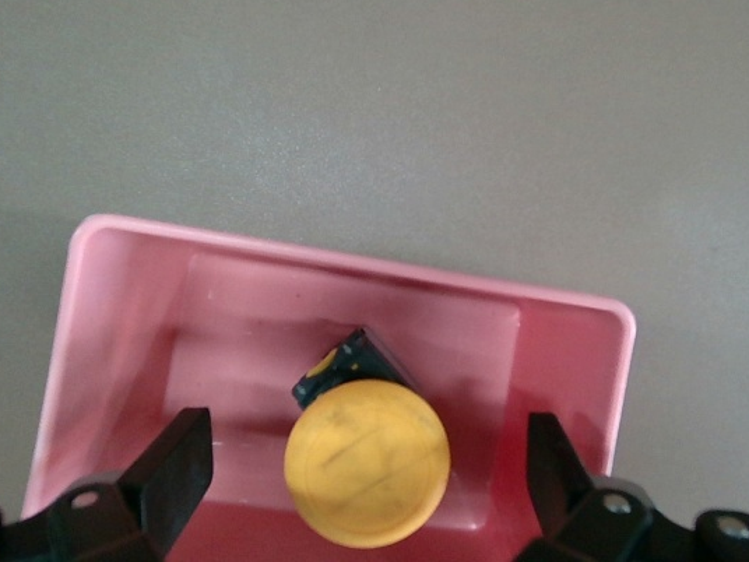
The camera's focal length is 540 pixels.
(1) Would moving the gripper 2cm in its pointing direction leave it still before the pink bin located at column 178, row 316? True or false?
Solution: true
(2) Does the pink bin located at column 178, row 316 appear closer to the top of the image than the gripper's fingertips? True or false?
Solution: true
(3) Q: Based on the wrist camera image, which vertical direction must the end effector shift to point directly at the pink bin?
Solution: up
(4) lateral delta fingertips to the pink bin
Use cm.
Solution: 7.3cm to the left
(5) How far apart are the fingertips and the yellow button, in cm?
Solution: approx. 4.0cm
